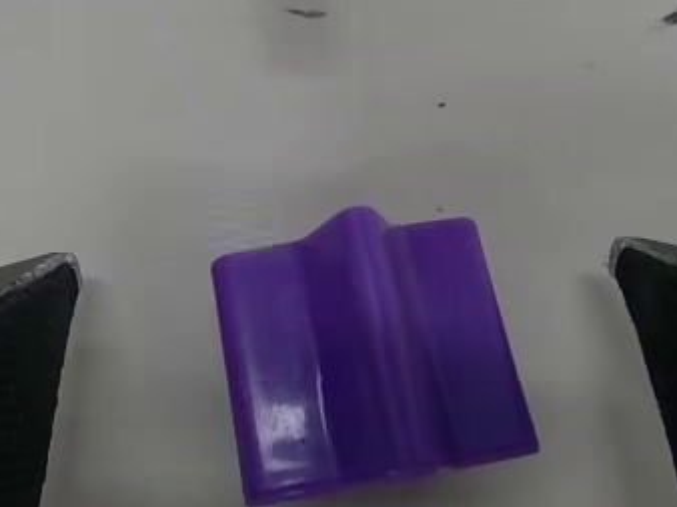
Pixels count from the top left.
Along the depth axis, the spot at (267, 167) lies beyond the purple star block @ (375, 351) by 30 mm.
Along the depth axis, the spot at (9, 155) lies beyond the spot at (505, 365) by 22 mm.
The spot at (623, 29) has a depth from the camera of 129 mm.
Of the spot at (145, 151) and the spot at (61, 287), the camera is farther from the spot at (145, 151).
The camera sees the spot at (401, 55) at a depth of 124 mm.
